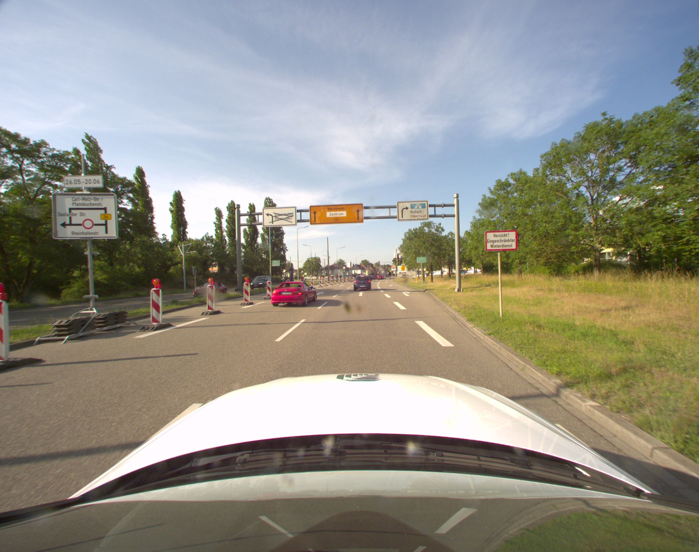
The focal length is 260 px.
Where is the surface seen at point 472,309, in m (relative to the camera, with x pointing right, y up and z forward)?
(4.34, -1.27, 9.59)

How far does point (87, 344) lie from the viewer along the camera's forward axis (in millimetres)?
6168

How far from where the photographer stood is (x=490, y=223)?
86.2ft

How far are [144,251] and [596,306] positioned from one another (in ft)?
169

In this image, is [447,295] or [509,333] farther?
[447,295]

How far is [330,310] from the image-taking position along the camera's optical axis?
11.2 m

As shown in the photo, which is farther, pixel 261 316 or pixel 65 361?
pixel 261 316

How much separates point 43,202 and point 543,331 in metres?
37.5

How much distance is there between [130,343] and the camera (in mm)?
6127

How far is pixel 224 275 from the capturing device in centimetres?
5363

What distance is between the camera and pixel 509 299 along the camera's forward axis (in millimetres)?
12647

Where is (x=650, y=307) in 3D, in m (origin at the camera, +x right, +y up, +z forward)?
(9.31, -1.01, 8.21)

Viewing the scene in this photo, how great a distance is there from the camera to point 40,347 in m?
5.97

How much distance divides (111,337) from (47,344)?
1132mm

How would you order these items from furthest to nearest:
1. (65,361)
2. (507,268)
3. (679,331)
(507,268), (679,331), (65,361)

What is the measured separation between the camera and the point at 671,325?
259 inches

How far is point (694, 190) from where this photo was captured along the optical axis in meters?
9.17

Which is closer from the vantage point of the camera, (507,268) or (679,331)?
(679,331)

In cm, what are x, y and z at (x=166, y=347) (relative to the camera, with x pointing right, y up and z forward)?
(-410, -158, 572)

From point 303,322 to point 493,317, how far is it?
5700 mm

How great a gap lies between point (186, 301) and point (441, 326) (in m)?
13.6

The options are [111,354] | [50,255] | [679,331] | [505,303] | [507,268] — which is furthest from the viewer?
[507,268]

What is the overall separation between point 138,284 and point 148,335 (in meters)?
43.0
